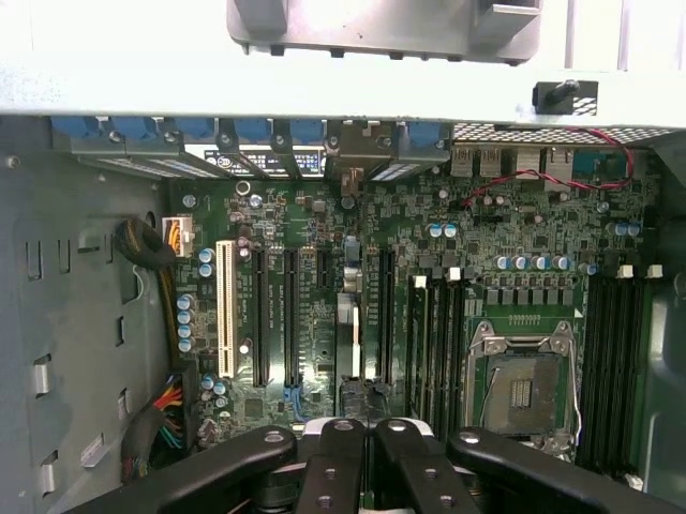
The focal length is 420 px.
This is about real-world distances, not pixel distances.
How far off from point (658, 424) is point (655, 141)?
19.5cm

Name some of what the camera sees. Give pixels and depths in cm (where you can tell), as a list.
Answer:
- gpu (347,334)
- empty CPU socket (525,391): 29.0 cm

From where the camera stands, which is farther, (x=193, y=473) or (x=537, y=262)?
(x=537, y=262)

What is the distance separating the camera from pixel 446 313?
0.920 feet

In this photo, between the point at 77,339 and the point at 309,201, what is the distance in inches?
5.82

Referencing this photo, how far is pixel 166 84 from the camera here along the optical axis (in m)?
0.12

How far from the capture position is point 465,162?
25.8cm

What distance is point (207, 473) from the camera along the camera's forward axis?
8.0 cm

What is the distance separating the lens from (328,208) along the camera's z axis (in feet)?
0.89

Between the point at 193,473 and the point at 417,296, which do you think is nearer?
the point at 193,473

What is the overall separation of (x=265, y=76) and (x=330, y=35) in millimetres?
186

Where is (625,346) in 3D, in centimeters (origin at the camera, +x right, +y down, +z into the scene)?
(19.7, 5.9, 28.9)

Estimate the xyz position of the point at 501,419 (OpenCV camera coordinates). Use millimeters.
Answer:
(110, 109, 290)

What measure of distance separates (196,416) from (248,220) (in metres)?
0.13

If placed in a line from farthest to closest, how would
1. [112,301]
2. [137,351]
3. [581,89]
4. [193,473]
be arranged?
1. [137,351]
2. [112,301]
3. [581,89]
4. [193,473]

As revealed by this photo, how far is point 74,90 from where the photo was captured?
114 mm

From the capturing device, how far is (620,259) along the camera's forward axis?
0.28 m

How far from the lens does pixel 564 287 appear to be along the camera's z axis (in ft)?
0.94
